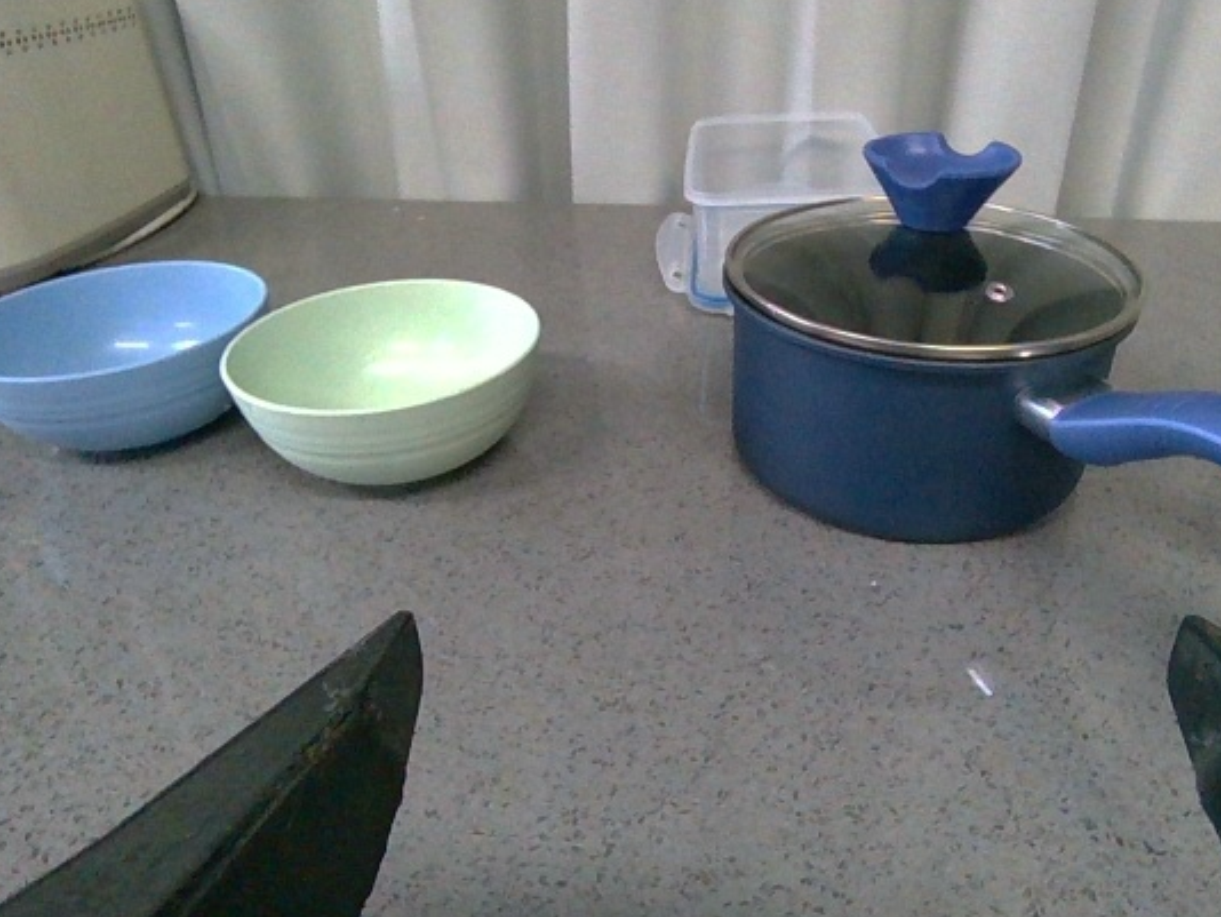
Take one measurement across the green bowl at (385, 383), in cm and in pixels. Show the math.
True size ~ 12.4 cm
Edges: (225, 381), (531, 381)
Size in the image = 531 - 225 = 306 px
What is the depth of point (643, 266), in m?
0.621
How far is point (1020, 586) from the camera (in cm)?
33.7
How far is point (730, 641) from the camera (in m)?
0.313
